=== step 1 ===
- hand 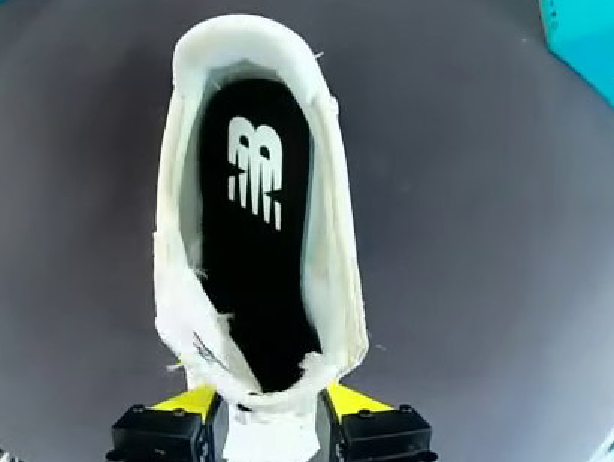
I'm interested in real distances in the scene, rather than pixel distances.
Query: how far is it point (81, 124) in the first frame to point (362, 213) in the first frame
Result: 21.5 centimeters.
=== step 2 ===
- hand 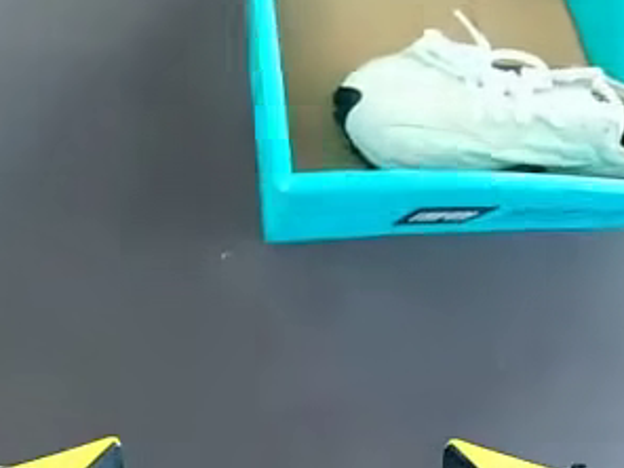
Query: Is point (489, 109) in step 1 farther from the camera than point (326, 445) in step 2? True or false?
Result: False.
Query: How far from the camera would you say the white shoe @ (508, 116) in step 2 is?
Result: 26.2 centimeters.
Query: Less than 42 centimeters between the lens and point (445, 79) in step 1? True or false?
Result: True.
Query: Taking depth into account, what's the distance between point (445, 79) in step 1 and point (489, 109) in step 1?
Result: 4.3 centimeters.
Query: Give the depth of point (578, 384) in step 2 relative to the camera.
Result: 33.9 centimeters.
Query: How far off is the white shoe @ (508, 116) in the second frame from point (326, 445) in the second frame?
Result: 26.2 centimeters.
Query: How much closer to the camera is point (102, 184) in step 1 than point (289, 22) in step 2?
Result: 15.5 centimeters.
